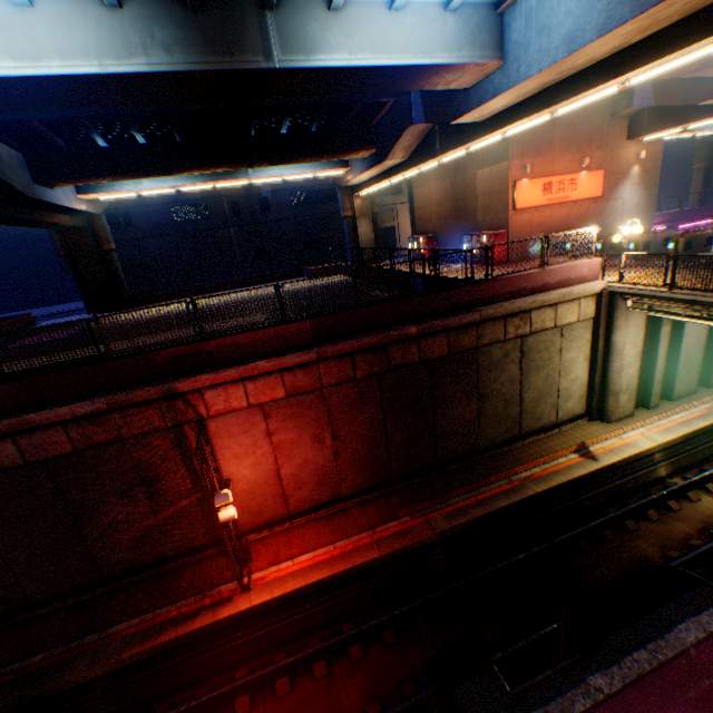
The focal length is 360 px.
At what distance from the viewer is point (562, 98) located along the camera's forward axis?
11227 millimetres

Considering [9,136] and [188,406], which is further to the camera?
[9,136]

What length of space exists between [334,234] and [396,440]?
3473 cm

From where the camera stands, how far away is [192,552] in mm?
12141

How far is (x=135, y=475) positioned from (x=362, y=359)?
785 centimetres

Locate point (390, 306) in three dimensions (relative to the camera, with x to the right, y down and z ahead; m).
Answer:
(1.15, -1.68, 12.07)

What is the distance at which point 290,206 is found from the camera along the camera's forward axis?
132ft

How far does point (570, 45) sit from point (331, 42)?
20.5 ft

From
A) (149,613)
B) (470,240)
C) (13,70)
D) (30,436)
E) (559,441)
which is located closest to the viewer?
(13,70)

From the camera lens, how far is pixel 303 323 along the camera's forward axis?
11305 mm

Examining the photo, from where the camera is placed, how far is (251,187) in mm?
40438

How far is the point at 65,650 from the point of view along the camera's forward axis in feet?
32.0

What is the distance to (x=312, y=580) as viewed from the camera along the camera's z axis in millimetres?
10680

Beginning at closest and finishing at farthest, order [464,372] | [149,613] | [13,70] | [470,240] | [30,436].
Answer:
[13,70] < [30,436] < [149,613] < [464,372] < [470,240]

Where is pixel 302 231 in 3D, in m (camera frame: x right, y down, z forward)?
(-6.36, -14.75, 41.97)

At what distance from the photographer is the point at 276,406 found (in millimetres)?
11602

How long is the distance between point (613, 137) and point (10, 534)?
34164 mm

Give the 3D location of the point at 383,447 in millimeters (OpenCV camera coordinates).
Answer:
(1026, 3412, 13398)

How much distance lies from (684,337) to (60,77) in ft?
76.7

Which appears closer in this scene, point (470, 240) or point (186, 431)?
point (186, 431)

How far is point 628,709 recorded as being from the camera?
187 centimetres

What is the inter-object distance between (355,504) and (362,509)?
41 centimetres

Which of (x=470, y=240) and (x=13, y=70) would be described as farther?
(x=470, y=240)
